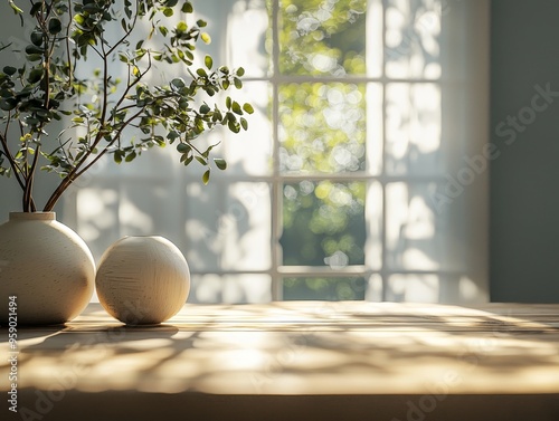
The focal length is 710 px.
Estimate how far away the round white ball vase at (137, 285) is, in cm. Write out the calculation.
Opposite edges: (95, 280), (190, 280)
Real size ≈ 18.4 cm
Apparent size = 190 - 95 = 95 px
Depth = focal length × real size / apparent size = 710 × 18.4 / 95 = 137.5 cm
